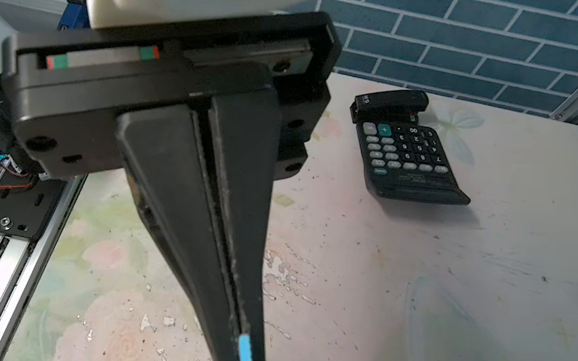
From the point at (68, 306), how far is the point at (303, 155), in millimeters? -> 358 millimeters
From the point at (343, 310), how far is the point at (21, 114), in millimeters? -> 409 millimeters
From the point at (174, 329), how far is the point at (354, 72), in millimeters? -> 508 millimeters
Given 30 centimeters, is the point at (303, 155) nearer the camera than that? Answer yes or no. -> yes
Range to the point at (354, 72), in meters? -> 0.710 meters
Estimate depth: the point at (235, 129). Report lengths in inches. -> 4.1 inches
